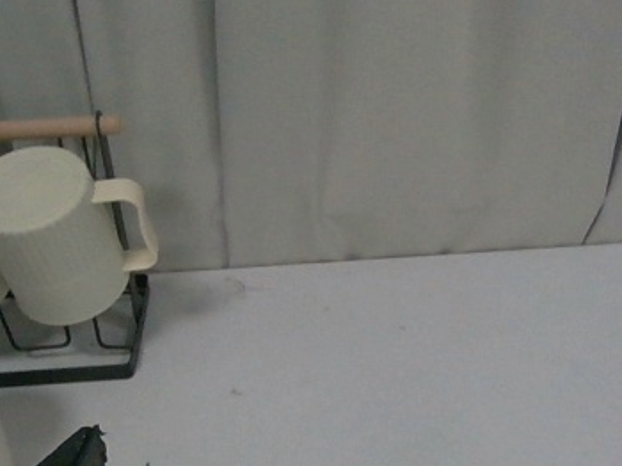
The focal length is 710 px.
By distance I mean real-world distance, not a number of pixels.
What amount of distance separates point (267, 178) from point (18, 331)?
0.765ft

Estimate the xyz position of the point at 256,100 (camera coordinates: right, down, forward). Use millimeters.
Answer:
(-42, -101, 551)

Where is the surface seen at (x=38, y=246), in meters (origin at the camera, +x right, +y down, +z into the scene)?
(-0.164, 0.008, 0.424)

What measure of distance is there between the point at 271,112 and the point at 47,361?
0.847 feet

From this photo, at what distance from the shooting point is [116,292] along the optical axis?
0.495 m

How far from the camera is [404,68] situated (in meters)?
0.551

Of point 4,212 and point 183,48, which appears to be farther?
point 183,48

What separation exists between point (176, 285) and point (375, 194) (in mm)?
196

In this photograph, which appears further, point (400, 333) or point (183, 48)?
point (400, 333)

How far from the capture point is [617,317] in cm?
58.0

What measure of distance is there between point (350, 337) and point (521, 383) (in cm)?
13.5

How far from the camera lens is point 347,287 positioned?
0.629m

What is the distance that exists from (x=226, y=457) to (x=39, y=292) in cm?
16.3

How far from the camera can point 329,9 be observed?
0.519 metres

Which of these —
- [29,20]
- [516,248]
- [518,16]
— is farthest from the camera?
[516,248]

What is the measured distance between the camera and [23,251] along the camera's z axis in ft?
1.401

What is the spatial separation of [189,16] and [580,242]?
1.356 ft

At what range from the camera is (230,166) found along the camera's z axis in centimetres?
58.5

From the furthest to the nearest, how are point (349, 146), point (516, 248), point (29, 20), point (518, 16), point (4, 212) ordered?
1. point (516, 248)
2. point (349, 146)
3. point (518, 16)
4. point (29, 20)
5. point (4, 212)

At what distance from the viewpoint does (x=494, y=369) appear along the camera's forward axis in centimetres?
52.5

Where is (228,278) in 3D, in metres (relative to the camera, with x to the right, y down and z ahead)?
(-0.075, 0.042, 0.646)

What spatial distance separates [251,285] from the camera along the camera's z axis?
0.635 meters

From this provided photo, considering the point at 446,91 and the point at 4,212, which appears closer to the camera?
the point at 4,212
